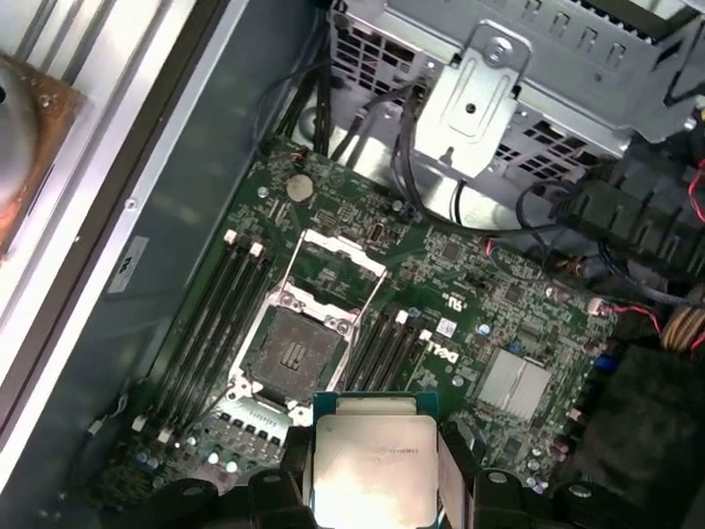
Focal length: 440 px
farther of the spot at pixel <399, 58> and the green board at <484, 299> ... the green board at <484, 299>
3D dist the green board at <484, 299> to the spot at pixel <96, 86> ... 34 centimetres
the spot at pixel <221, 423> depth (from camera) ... 32 centimetres
